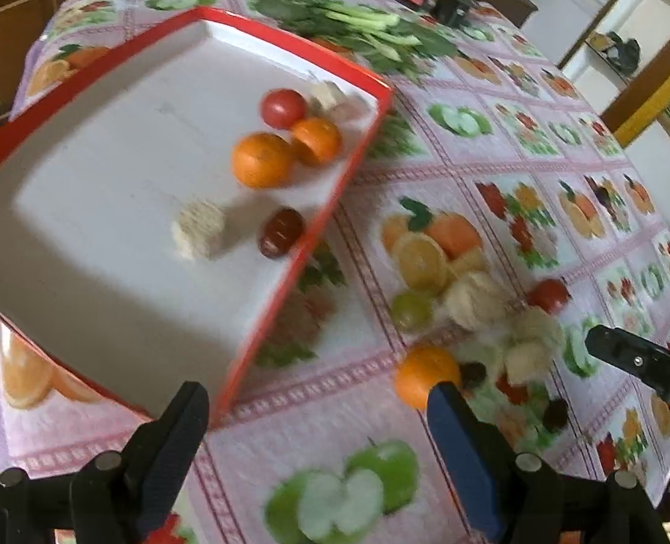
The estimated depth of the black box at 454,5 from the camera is 452 mm.
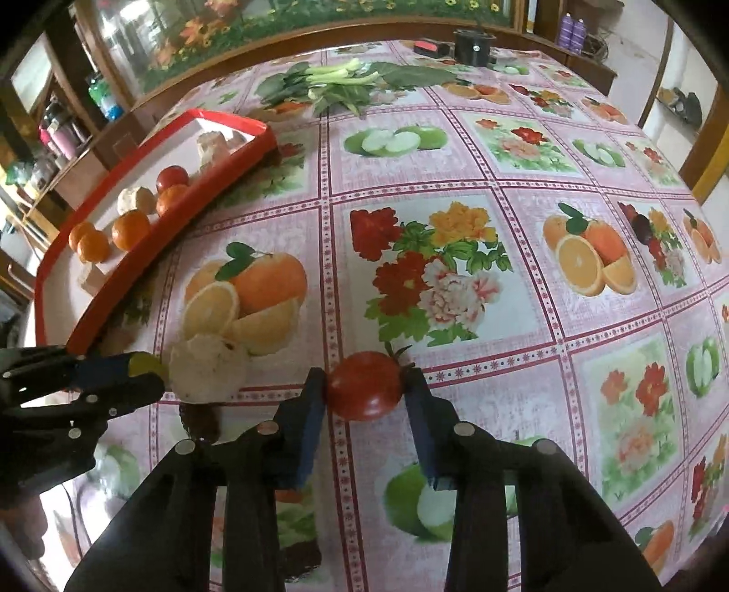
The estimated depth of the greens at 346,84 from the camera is 245 mm.
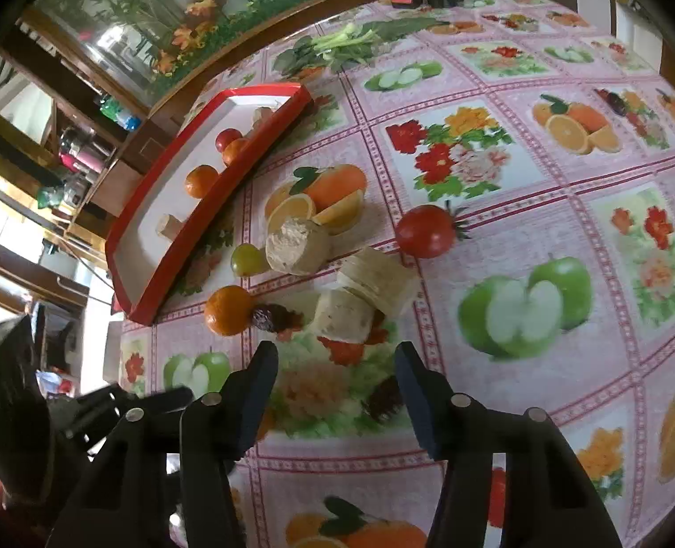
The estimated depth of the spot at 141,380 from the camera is 208 mm.
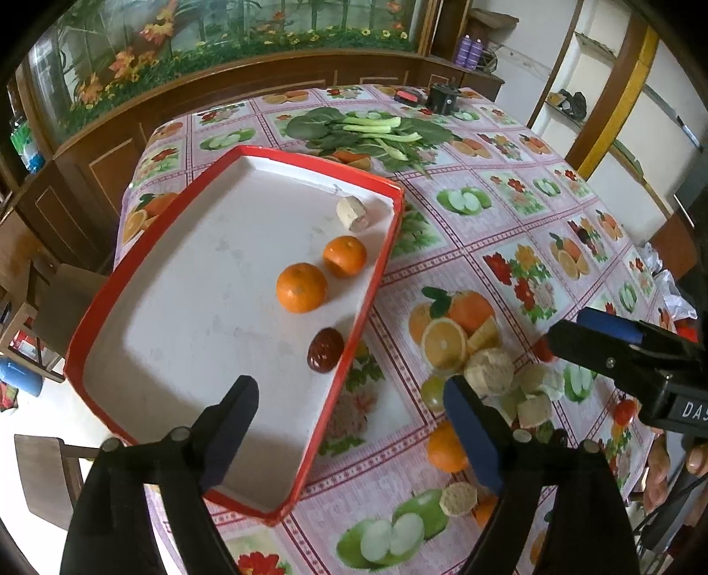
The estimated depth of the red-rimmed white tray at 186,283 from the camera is 197 mm.
